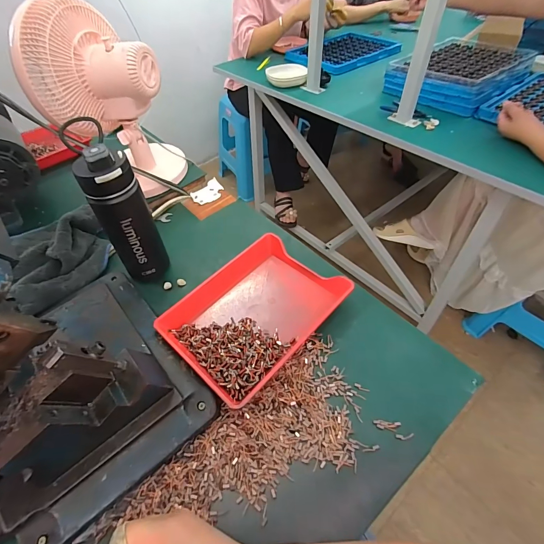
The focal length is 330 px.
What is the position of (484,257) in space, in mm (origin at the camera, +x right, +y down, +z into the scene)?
(703, -52, 1145)

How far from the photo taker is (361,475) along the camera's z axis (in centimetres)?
36.7

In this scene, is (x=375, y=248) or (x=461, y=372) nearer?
(x=461, y=372)

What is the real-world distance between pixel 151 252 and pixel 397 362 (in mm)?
395

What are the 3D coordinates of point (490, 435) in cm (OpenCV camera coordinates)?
(67.2, 50.3, 108.9)

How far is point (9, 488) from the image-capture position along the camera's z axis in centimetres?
32.8

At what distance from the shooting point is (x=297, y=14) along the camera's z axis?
1.103 m

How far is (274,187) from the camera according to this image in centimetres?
161.6

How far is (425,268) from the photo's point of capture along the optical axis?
151.5 centimetres

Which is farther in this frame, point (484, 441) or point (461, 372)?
point (484, 441)

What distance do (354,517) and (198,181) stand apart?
649 mm

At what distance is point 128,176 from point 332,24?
1.195m

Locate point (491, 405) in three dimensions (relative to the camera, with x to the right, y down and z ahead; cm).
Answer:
(71.3, 43.3, 114.6)

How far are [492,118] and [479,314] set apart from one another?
702mm

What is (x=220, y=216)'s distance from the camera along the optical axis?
652 millimetres

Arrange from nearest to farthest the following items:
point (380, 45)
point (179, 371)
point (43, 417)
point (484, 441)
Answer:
point (43, 417) → point (179, 371) → point (484, 441) → point (380, 45)

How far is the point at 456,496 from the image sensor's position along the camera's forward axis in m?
0.993

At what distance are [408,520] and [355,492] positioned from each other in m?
0.789

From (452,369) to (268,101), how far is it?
1.194 metres

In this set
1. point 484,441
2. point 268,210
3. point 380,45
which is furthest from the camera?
point 268,210

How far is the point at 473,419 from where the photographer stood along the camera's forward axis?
1121mm

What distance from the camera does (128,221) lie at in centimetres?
44.8

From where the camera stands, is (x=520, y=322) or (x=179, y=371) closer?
(x=179, y=371)
